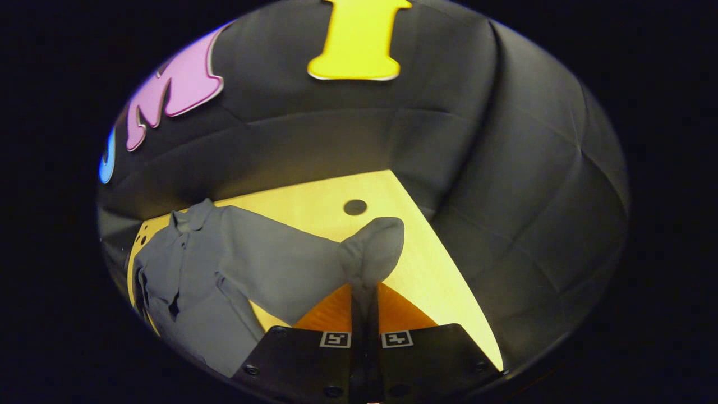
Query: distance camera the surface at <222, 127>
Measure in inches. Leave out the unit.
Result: 9.0
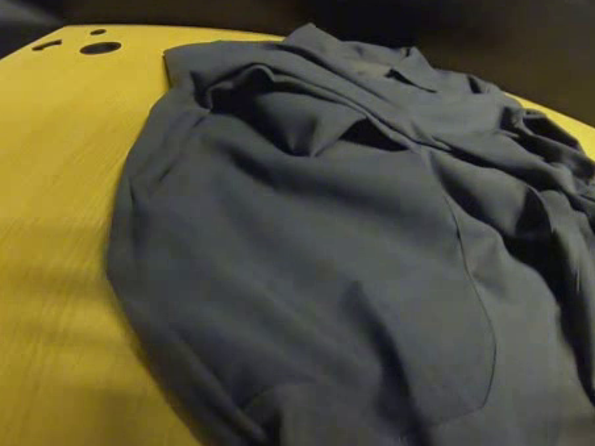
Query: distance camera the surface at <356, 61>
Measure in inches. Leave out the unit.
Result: 20.6
